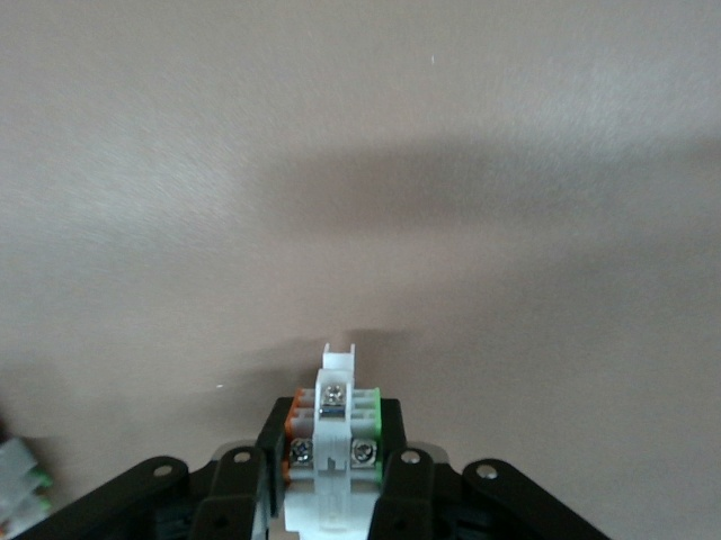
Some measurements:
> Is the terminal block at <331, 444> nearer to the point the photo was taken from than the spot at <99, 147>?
Yes
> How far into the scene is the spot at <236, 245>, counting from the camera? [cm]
16.4 centimetres
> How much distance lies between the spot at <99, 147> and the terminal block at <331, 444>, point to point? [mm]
130 millimetres
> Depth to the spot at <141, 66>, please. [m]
0.149 metres
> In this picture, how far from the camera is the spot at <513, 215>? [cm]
16.8 centimetres
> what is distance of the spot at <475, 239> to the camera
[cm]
16.9 centimetres
